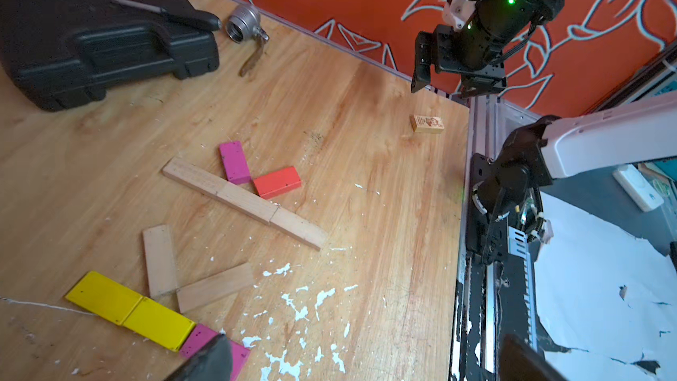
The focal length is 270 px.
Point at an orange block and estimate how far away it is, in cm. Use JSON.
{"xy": [271, 185], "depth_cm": 37.6}
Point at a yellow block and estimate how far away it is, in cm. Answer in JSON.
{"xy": [157, 323], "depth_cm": 27.2}
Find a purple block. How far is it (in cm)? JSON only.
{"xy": [232, 153], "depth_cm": 38.2}
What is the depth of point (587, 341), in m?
0.409
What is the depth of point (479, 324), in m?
0.377
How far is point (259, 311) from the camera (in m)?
0.311
